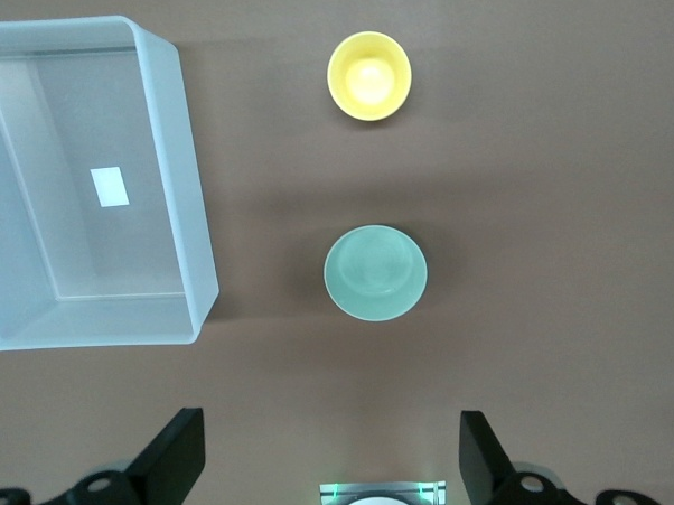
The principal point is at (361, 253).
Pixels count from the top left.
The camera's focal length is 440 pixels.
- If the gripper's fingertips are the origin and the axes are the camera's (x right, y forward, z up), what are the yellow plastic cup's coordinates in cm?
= 1.9, 30.5, 25.5
